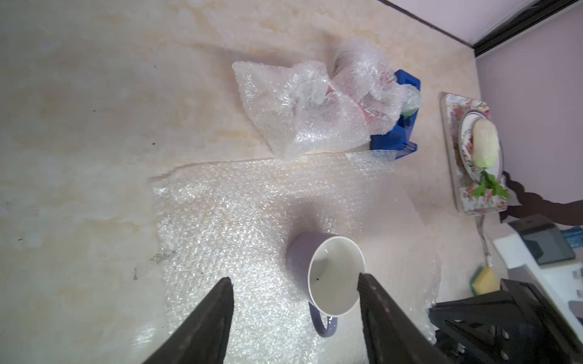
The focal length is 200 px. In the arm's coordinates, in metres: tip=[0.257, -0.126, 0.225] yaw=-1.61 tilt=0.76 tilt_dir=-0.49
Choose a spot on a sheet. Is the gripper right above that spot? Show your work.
Sheet: at (237, 227)
Going straight down, the gripper lands at: (235, 244)
Offset right in the picture ≈ 0.002 m
Offset up in the picture ≈ 0.022 m
Picture right, in the arm's axes = (cos(yaw), sin(yaw)) = (cos(-1.61), sin(-1.61)) = (-0.039, -0.999)
Picture up, in the arm's axes = (-sin(yaw), cos(yaw)) = (0.999, -0.039)
Move = offset right × picture right + offset up × picture up = 0.002 × (-0.039, -0.999) + 0.022 × (0.999, -0.039) = (0.022, -0.003) m
Goal = tip + move = (0.257, -0.126) + (0.022, -0.003) = (0.279, -0.129) m
Distance to move = √(0.022² + (-0.003)²) = 0.022 m
Lined up (within 0.02 m)? 0.022 ≥ 0.02, so no
